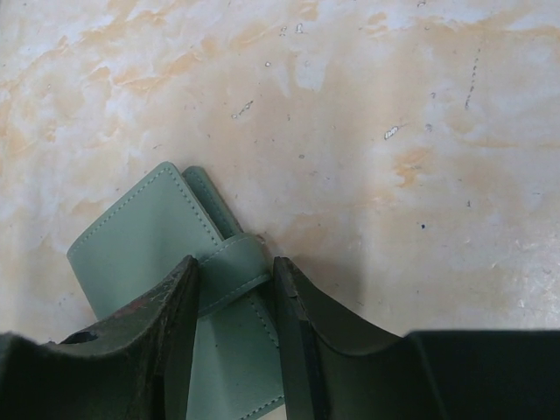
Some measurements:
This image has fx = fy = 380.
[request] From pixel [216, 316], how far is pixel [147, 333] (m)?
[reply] About 0.078 m
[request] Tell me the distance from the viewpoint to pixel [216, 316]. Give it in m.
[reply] About 0.150 m
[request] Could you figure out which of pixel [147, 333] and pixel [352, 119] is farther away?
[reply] Pixel [352, 119]
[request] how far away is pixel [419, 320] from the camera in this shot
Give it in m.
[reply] About 0.140 m
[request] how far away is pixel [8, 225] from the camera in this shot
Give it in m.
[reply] About 0.204 m
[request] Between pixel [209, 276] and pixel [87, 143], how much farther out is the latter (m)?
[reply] About 0.045 m
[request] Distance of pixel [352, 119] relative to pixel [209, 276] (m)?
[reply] About 0.083 m
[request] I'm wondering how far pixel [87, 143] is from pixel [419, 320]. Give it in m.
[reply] About 0.176 m
